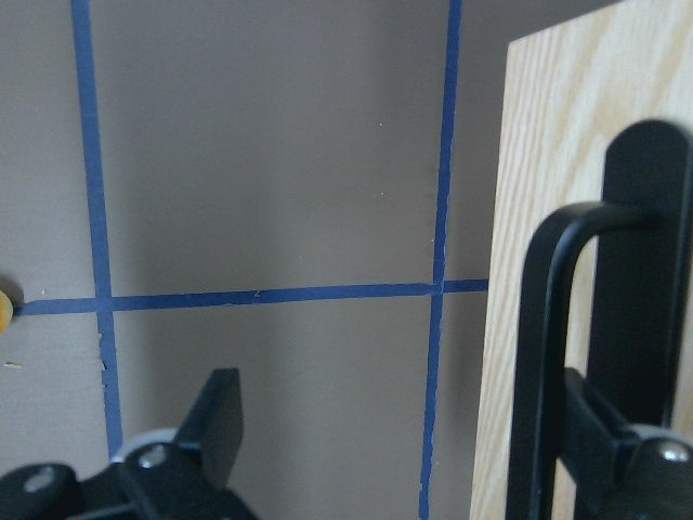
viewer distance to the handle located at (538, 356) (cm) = 13.1
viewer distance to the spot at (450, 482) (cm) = 43.7
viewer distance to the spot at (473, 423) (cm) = 43.0
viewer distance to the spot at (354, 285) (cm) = 37.8
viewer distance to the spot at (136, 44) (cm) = 30.9
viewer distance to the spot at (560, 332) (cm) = 12.8
